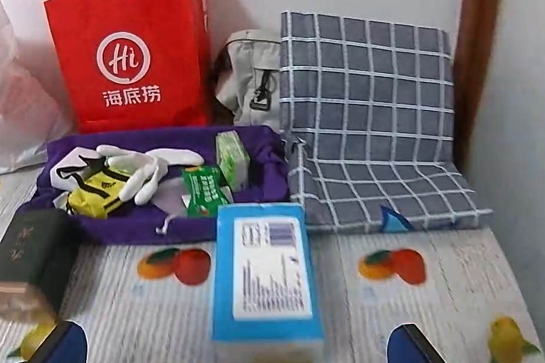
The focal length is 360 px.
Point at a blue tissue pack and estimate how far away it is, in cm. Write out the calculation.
Location: (267, 320)
Opposite edges: (213, 284), (315, 284)
Size in pixels = 315 − 213 = 102 px
Physical size ≈ 8.8 cm
Distance from the camera = focal length × physical size / size in pixels = 360 × 8.8 / 102 = 31.1 cm
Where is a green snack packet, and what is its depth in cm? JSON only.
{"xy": [231, 157], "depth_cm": 45.3}
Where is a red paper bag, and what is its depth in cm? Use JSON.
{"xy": [133, 45], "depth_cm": 47.3}
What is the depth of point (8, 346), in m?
0.324
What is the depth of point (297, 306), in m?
0.290
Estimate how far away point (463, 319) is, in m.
0.326
